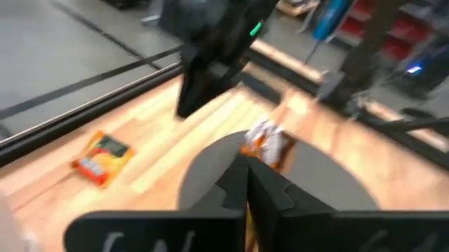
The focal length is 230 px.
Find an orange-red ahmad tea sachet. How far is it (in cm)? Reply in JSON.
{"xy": [106, 154], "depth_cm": 33.4}
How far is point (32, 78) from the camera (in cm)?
149.9
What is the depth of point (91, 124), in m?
0.369
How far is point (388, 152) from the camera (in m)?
0.570
